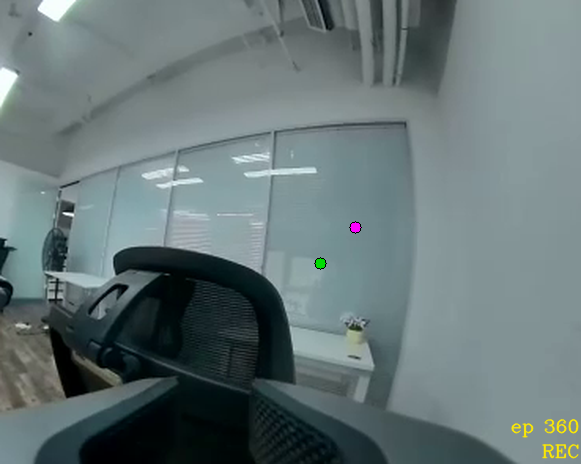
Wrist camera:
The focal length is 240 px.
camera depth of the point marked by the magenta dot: 1.80 m
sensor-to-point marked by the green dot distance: 1.81 m
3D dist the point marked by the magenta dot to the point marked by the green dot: 0.36 m
